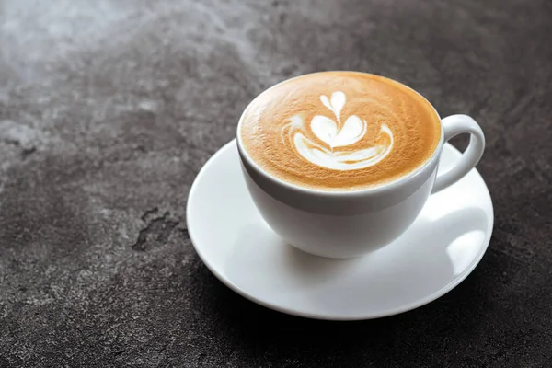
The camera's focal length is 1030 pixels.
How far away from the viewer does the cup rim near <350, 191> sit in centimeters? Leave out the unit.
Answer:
47.8
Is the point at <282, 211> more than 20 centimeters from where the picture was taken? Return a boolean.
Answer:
True
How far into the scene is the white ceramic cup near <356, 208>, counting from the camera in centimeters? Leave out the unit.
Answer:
48.0
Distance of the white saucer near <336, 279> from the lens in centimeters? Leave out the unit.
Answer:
51.0
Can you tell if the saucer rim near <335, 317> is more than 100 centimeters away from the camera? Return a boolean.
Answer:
False
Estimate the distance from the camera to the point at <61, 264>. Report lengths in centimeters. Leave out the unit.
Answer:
55.4
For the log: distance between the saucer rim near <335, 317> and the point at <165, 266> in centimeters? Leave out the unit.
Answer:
11.0
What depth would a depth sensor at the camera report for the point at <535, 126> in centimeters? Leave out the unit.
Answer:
64.1
